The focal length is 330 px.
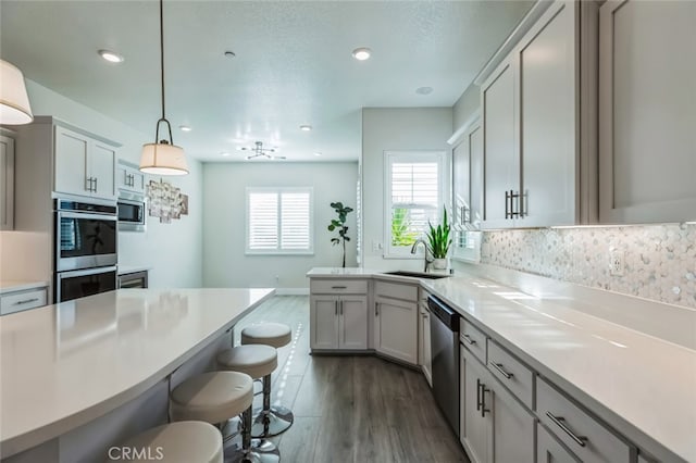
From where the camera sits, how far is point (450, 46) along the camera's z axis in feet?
8.55

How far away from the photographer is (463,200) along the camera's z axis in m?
2.94

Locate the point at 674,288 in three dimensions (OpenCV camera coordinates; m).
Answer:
(1.19, 0.21, 1.19)

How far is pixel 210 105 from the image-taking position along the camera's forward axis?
389 cm

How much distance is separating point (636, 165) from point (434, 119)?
3.07 metres

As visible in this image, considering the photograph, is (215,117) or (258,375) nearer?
(258,375)

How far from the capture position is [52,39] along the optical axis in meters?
2.55

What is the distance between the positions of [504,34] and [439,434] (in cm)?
290

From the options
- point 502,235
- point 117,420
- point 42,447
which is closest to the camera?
point 42,447

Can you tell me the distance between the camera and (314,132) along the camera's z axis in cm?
495

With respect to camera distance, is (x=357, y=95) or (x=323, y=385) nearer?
(x=323, y=385)

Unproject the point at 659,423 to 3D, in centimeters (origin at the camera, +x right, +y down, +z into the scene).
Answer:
(68, 42, 72)

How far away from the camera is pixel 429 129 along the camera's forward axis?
13.1 ft

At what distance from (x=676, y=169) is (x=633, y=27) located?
538 millimetres

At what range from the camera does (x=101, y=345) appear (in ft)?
3.94

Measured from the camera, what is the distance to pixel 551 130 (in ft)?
4.88

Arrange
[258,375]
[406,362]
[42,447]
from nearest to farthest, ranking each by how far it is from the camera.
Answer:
[42,447] < [258,375] < [406,362]

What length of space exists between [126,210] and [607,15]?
17.2 ft

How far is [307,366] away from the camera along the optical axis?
10.8 feet

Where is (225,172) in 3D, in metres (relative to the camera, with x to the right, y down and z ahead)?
(-2.66, -1.29, 7.12)

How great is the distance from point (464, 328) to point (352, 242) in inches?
205

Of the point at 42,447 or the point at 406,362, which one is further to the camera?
the point at 406,362

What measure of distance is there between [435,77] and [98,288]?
3887mm
